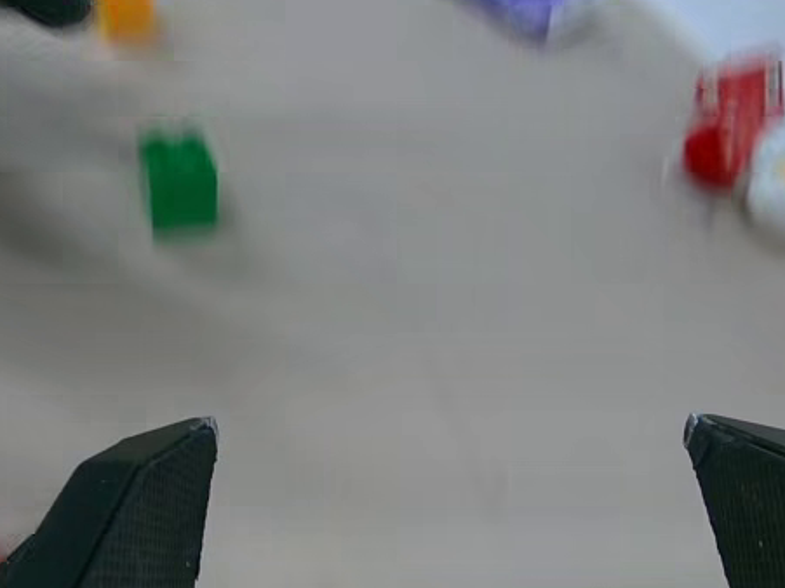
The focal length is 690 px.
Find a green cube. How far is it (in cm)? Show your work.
Location: (178, 166)
Edge pixels: (175, 135), (185, 232)
Size in pixels = √((185 − 175)² + (232 − 135)²) = 98 px
Real size ≈ 4.4 cm
Depth = focal length × real size / size in pixels = 690 × 4.4 / 98 = 31.0 cm
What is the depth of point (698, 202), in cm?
44.9
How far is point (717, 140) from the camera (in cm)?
46.7
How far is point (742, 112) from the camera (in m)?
0.463
